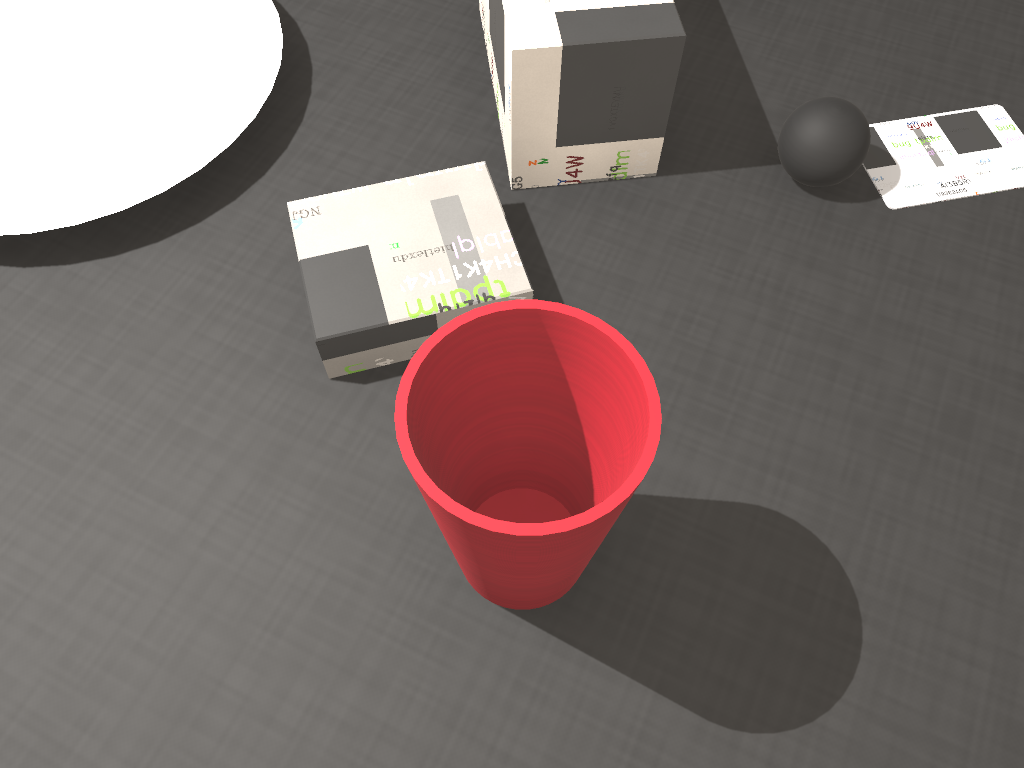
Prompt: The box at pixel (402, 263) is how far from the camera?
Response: 12.9 in

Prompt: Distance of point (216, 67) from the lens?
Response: 16.4 in

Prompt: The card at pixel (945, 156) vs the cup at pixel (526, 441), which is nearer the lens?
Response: the cup

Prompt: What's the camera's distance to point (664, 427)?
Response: 12.7 in

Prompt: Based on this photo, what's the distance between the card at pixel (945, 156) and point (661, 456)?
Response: 8.7 in

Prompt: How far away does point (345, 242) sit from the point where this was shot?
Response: 13.1 in

